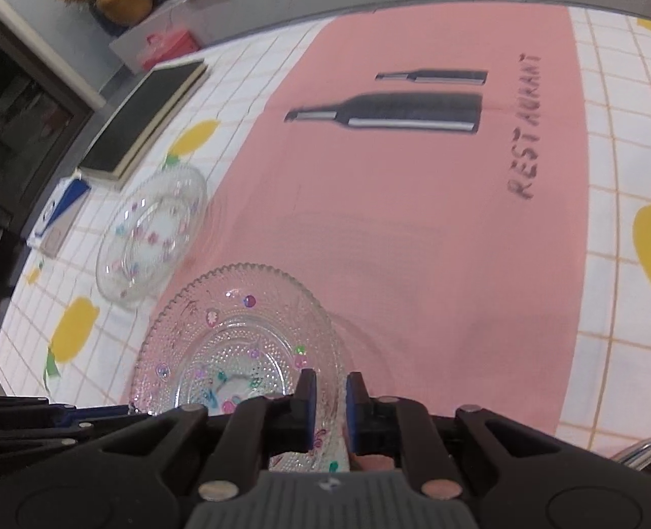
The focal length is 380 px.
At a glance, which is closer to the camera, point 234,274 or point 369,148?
point 234,274

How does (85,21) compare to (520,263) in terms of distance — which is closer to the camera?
(520,263)

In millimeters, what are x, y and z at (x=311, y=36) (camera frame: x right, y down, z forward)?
(-19, -286, 416)

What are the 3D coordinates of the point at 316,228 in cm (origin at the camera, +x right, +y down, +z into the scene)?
(-0.7, -2.5, 26.3)

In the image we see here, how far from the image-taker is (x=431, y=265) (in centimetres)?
21.7

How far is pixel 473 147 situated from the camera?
0.243 m

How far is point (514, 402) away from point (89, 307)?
0.388 m

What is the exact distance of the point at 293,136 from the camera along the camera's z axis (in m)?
0.324

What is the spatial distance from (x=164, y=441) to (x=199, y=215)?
0.911 ft

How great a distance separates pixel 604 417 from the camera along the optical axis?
140mm

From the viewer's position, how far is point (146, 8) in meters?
1.617

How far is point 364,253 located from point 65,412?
21.3 centimetres

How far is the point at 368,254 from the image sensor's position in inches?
9.36

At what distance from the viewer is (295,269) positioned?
0.835 feet

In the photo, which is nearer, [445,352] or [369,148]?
[445,352]

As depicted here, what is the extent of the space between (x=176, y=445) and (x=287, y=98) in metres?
0.355

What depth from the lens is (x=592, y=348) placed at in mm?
158
